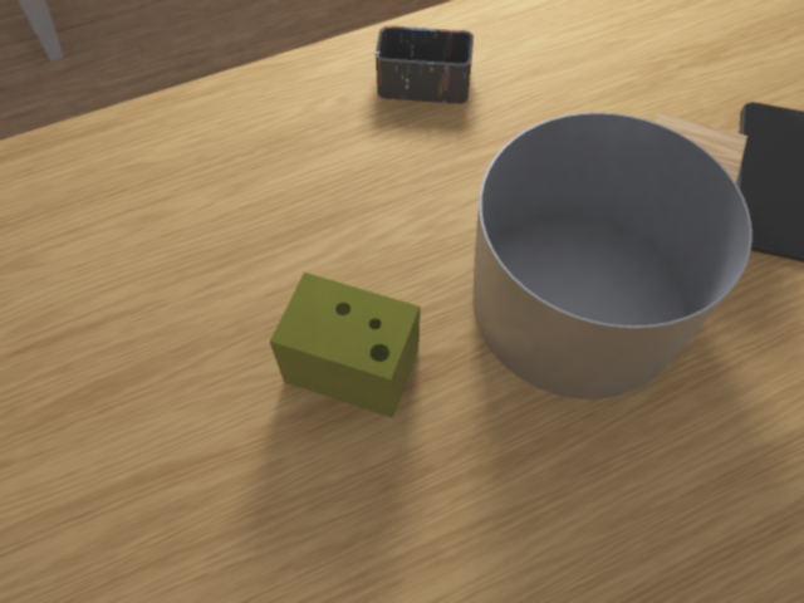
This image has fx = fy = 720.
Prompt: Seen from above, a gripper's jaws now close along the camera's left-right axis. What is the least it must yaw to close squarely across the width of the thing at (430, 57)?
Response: 83 deg

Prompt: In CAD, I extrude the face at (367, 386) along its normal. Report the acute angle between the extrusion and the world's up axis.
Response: 90 deg

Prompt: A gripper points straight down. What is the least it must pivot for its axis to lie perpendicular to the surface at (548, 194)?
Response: 87 deg

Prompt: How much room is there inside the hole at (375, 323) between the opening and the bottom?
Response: 0.01 m

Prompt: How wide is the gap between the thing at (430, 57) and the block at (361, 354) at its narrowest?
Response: 0.23 m

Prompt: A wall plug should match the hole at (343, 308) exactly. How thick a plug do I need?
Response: 0.01 m

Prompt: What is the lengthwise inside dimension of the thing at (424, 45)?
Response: 0.08 m

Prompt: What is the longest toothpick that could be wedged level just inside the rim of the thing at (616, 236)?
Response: 0.16 m

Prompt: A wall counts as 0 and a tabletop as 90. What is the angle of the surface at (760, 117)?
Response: 90 deg

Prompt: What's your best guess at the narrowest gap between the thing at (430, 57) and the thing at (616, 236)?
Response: 0.14 m

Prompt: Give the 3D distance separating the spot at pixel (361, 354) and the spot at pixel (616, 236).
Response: 0.23 m

